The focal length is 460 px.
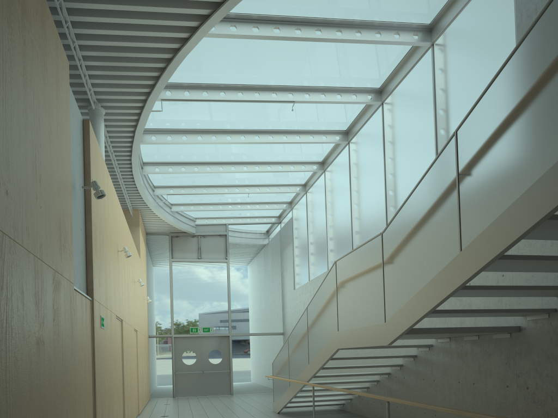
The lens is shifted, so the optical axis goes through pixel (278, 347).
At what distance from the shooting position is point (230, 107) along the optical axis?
860cm

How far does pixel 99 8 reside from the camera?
5.13 metres

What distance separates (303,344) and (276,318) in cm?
845

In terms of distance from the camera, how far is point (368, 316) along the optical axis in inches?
218

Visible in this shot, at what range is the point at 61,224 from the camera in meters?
3.84

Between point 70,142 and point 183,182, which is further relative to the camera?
point 183,182

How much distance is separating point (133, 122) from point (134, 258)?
3707 millimetres

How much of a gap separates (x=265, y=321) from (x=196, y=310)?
8.01 feet

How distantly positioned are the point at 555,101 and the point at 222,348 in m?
14.1

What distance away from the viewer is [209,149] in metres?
10.5

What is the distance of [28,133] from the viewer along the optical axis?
301 cm

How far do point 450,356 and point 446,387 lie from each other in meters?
0.48

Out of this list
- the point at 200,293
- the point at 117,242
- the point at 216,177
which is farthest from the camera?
the point at 200,293

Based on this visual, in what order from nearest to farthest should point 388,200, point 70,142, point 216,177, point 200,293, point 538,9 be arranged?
point 70,142 → point 538,9 → point 388,200 → point 216,177 → point 200,293

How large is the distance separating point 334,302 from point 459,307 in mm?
1713

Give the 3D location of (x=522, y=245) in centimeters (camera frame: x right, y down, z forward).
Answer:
(271, -113, 515)

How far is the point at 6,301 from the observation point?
255 centimetres

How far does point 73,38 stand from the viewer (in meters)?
5.56

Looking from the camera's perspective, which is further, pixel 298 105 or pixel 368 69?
pixel 298 105

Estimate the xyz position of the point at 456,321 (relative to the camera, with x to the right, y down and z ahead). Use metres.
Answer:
(2.45, -0.36, 6.41)

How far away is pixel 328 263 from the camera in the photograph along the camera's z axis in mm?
11727

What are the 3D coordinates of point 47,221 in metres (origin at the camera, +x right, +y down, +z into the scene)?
(-1.71, -0.93, 3.42)
